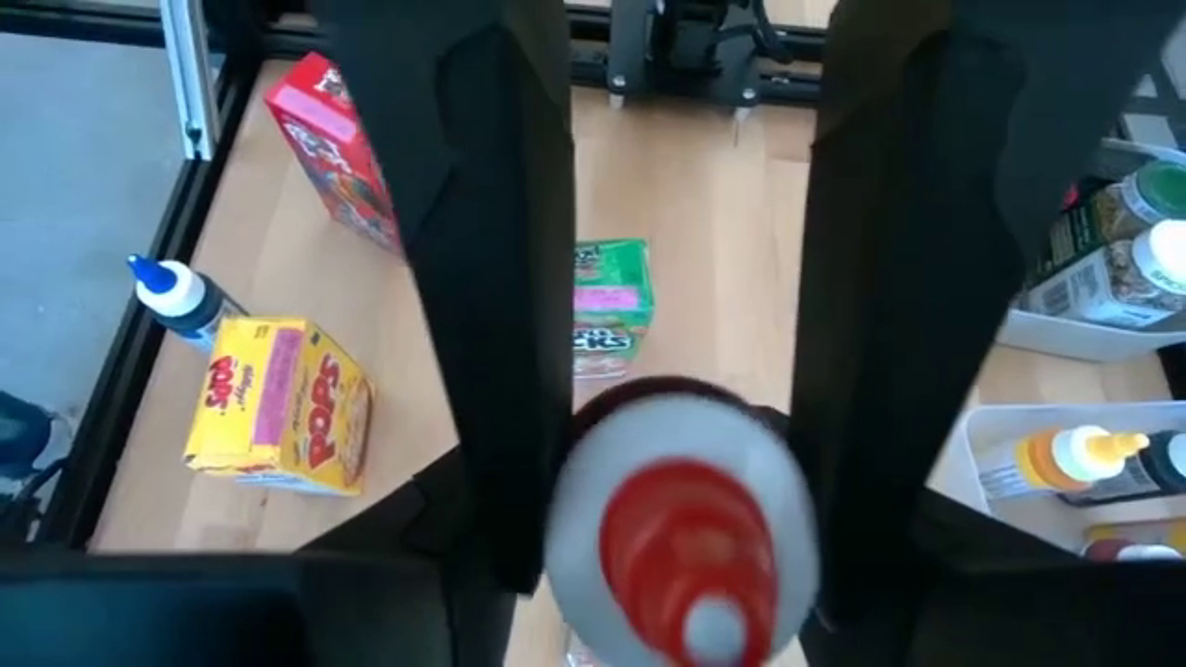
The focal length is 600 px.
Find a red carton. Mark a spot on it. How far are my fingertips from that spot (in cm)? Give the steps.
Where the fingertips would meet: pixel (648, 432), depth: about 10.9 cm
Red carton: pixel (338, 126), depth: about 32.8 cm
Forward = object depth - fingertip depth = 32.8 - 10.9 = 21.9 cm
Right of the fingertips: about -14.8 cm
Down from the fingertips: about -13.0 cm
Total distance = sqrt(forward^2 + right^2 + down^2) = sqrt(21.9^2 + (-14.8)^2 + (-13.0)^2) = 29.5 cm
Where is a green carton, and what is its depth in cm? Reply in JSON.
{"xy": [610, 301], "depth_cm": 29.7}
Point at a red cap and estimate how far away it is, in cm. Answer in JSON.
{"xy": [695, 538], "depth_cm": 5.4}
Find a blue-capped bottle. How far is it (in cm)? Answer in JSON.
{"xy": [176, 293], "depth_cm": 31.6}
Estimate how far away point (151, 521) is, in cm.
35.9
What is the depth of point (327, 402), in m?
0.317
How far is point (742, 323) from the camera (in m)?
0.433
